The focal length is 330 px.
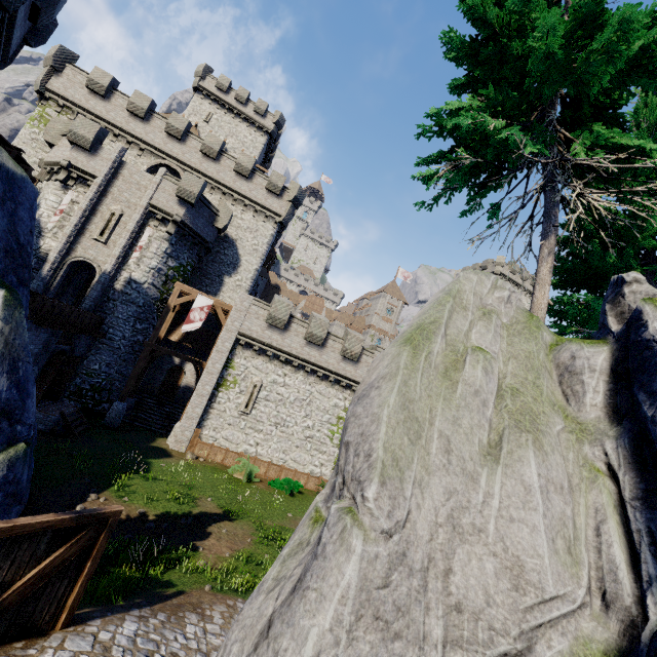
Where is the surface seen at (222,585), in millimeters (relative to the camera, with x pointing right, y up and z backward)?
(-3146, -7614, -9727)

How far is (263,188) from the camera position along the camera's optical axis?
97.8 feet

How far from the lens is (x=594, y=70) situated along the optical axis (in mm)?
5508

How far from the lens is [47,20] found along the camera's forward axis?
12.9 m

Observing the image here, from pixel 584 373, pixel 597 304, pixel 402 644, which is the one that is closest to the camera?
pixel 402 644

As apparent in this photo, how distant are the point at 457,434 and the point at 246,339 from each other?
20.9 m

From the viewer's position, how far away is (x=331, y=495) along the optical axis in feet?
8.56

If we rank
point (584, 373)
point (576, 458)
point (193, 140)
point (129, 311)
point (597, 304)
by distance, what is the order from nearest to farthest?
1. point (576, 458)
2. point (584, 373)
3. point (597, 304)
4. point (129, 311)
5. point (193, 140)

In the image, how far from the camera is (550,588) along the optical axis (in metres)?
1.93

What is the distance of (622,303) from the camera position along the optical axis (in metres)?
3.55

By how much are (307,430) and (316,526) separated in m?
22.1

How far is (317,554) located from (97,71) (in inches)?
1433

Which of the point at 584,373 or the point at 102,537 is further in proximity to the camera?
the point at 102,537

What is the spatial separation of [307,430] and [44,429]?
14642mm

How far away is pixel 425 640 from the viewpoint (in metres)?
1.81

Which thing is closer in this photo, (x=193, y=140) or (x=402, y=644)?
(x=402, y=644)

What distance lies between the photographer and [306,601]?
5.93ft

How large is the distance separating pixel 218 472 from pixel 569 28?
2200 cm

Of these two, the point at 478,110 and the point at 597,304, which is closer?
the point at 478,110

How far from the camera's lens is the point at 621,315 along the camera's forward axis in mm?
3535

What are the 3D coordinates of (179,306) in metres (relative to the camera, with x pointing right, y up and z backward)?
(-11.09, 1.64, -24.39)

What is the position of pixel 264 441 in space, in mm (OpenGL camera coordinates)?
(-4407, -7791, -22562)

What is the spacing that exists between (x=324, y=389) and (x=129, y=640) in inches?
743
